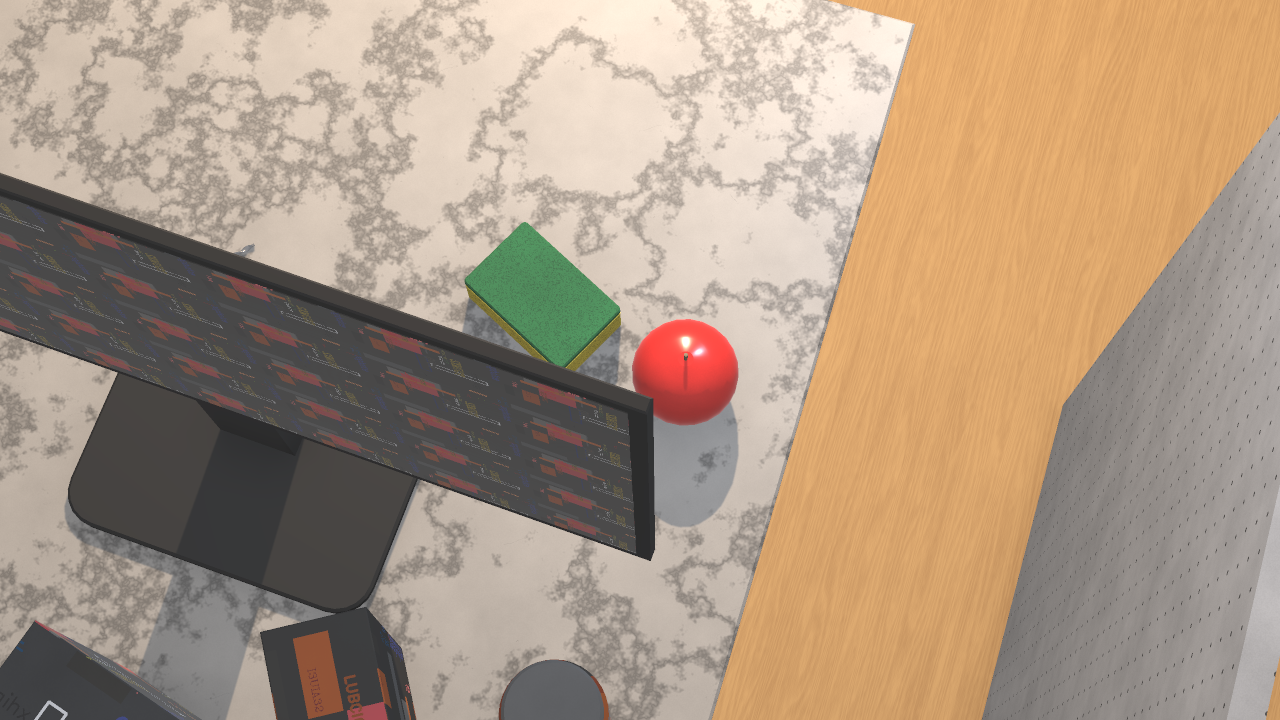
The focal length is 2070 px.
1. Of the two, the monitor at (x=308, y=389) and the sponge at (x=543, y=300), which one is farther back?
The sponge
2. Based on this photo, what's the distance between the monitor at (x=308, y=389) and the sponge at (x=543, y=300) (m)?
0.3 meters
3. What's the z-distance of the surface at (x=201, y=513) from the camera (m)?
1.4 meters
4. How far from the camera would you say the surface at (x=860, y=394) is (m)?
2.3 meters
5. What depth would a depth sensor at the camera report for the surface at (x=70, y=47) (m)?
1.5 meters
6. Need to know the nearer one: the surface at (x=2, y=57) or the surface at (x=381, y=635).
The surface at (x=381, y=635)
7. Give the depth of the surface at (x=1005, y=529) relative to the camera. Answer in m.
2.2 meters
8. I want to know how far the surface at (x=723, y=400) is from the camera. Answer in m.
1.4 meters
